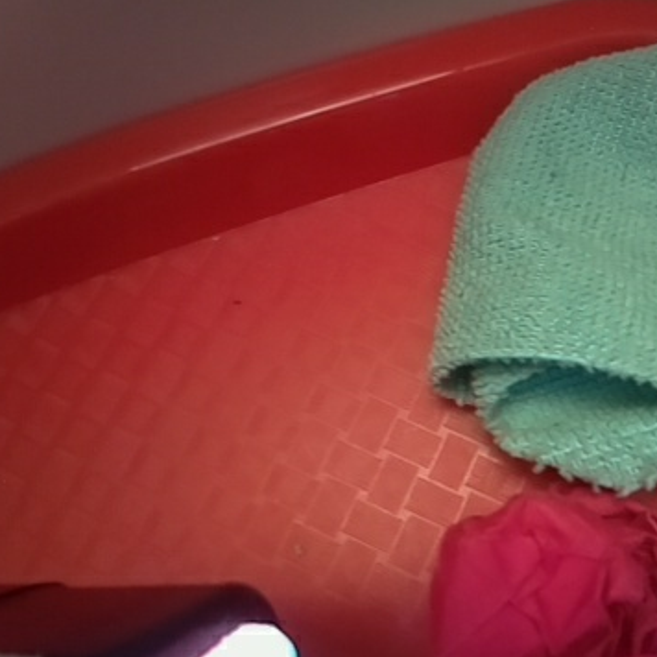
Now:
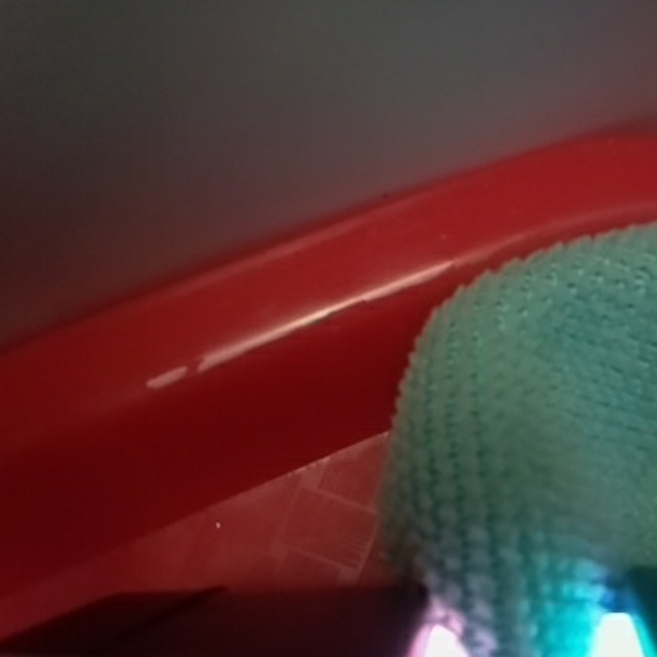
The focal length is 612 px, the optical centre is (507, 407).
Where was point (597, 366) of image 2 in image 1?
[592, 113]
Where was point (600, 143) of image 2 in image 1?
[601, 7]
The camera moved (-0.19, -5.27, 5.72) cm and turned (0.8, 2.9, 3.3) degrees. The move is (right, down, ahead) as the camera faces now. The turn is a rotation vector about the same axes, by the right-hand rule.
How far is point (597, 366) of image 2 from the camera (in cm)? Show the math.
Same point in image 1: (592, 113)
Lens distortion: small
With the camera's turn undone = (592, 113) rotated by (-0.8, -2.9, -3.3) degrees = (544, 121)
Disparity in y = 121 − 366 = -245 px
Pixels from centre = 121 − 407 = -286 px
Depth = (focal length × move down − pixels from centre × move ahead) / disparity = (612 × (-5.27) − (-286) × 5.72) / (-245) = (-3225.24 − (-1635.92)) / (-245) = -1589.32 / (-245) = 6.5 cm
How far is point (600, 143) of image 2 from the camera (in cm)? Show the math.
Same point in image 1: (601, 7)
Lens distortion: too large to triangulate
Depth by eye ≈ 6.7 cm
